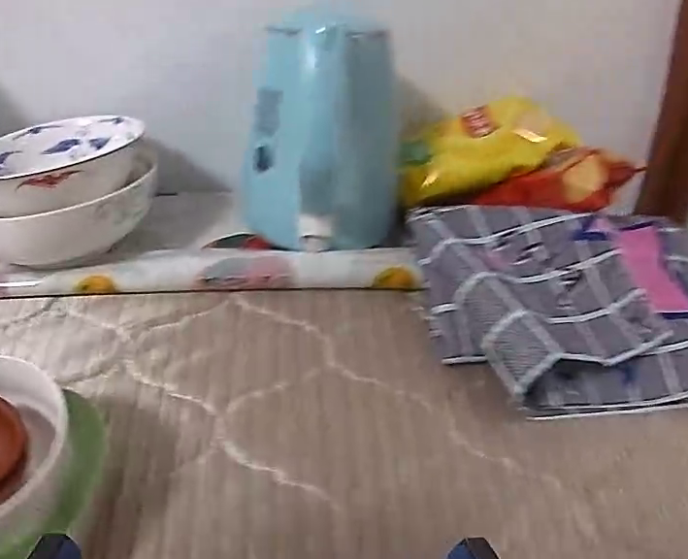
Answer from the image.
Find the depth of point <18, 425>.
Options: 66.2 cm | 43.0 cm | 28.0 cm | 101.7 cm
28.0 cm
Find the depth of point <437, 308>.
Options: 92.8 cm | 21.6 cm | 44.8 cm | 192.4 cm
44.8 cm
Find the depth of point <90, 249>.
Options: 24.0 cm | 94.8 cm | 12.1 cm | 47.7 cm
47.7 cm
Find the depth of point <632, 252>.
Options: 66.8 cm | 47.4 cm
47.4 cm
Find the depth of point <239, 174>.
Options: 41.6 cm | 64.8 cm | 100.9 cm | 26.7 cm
64.8 cm
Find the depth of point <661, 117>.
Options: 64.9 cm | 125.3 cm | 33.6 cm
64.9 cm
